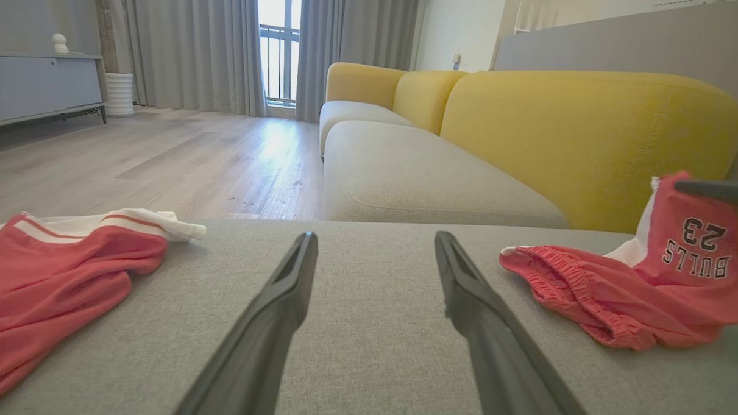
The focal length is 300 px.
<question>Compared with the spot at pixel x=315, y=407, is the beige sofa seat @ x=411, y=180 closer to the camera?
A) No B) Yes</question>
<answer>A</answer>
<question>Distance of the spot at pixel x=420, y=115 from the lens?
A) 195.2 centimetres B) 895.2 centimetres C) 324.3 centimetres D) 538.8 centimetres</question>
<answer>A</answer>
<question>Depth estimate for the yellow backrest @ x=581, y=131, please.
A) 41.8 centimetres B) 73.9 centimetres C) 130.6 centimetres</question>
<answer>B</answer>
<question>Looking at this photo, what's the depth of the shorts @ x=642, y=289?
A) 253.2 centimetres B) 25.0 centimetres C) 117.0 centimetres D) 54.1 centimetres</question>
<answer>B</answer>
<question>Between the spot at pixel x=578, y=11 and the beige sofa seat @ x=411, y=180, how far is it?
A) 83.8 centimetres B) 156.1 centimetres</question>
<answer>B</answer>
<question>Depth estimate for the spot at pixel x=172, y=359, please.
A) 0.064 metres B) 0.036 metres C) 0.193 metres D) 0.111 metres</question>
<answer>C</answer>
